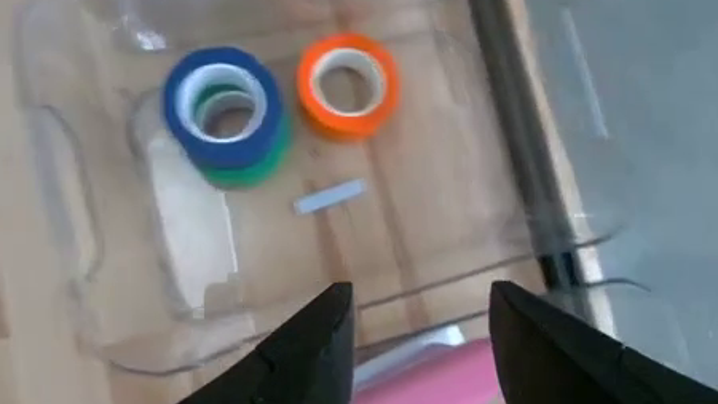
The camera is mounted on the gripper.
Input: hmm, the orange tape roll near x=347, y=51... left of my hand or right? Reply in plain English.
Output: Left, as far as I can tell.
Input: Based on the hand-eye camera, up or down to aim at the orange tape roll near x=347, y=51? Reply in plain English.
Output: Up, in its own frame.
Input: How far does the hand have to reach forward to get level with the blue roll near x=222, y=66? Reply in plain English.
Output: 18.6 centimetres more.
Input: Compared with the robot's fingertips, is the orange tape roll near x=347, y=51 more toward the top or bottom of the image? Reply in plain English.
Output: The orange tape roll near x=347, y=51 is nearer the top of the image than the robot's fingertips.
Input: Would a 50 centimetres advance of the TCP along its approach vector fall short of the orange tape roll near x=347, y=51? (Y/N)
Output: N
